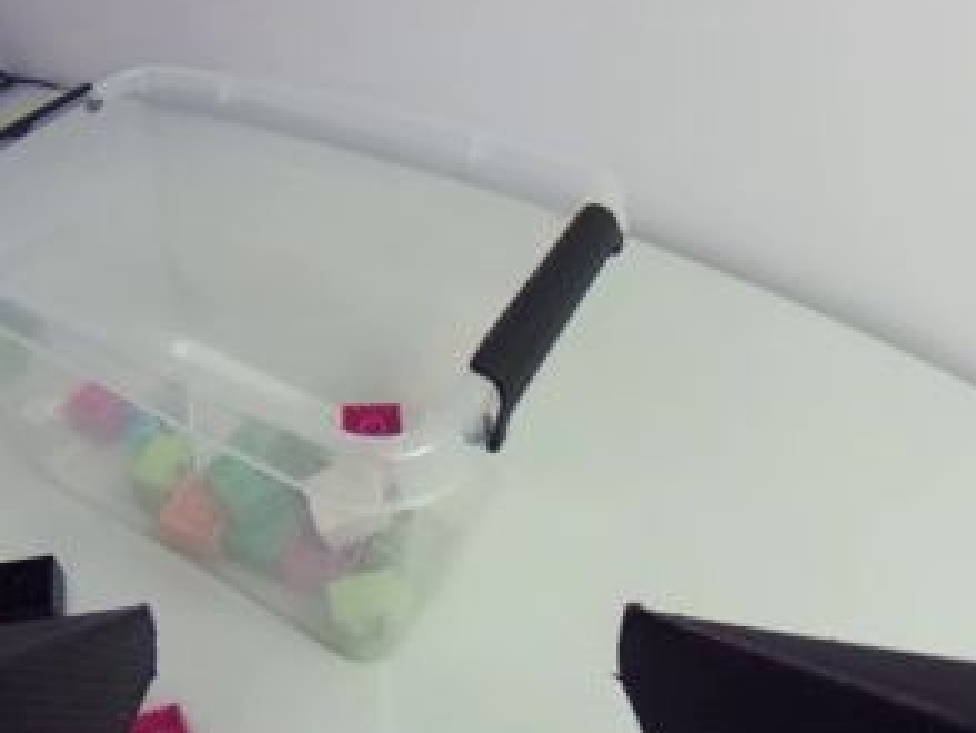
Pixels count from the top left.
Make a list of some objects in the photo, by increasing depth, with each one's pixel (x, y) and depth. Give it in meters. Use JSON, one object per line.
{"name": "green toy brick", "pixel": [261, 441], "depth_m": 0.196}
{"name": "green toy brick", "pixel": [248, 491], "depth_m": 0.255}
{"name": "green toy brick", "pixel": [164, 458], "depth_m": 0.275}
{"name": "red toy brick", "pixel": [101, 414], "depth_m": 0.280}
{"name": "green toy brick", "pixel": [261, 538], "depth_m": 0.282}
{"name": "green toy brick", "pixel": [368, 608], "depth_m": 0.283}
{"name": "orange toy brick", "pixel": [194, 518], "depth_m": 0.310}
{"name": "red toy brick", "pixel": [358, 418], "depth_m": 0.408}

